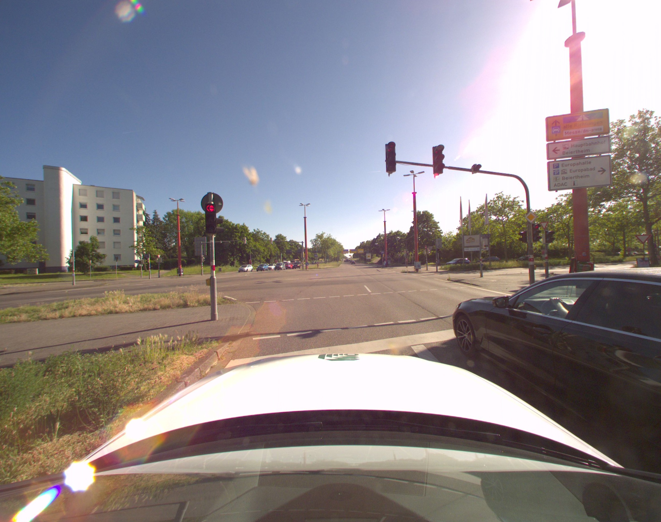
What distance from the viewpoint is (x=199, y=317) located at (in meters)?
7.15

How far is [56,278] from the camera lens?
134 ft

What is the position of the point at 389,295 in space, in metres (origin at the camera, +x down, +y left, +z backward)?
(1.59, -2.42, -11.03)

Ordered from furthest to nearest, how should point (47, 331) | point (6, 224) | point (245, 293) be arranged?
point (6, 224)
point (245, 293)
point (47, 331)

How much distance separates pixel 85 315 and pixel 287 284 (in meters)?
10.1

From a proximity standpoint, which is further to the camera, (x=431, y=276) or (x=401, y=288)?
(x=431, y=276)

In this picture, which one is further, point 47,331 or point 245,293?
point 245,293

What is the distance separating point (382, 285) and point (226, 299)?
8991 millimetres

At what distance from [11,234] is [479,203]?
225ft

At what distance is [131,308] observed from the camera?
882 cm

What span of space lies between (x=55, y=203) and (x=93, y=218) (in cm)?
635

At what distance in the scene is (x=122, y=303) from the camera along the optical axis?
30.3 feet

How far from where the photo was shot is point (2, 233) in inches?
1302

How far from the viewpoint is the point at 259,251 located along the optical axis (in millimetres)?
78406

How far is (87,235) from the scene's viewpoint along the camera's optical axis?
53117 mm

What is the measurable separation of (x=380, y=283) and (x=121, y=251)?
6453cm

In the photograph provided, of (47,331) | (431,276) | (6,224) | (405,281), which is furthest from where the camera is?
(6,224)

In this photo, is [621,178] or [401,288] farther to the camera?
[621,178]

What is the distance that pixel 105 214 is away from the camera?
54.6 m

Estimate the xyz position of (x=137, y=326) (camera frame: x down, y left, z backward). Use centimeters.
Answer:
(168, 500, -624)

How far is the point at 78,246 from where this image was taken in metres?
52.3

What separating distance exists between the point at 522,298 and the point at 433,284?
13169mm

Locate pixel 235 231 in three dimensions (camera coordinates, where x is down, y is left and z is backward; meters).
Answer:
(-7.08, 25.64, -63.63)
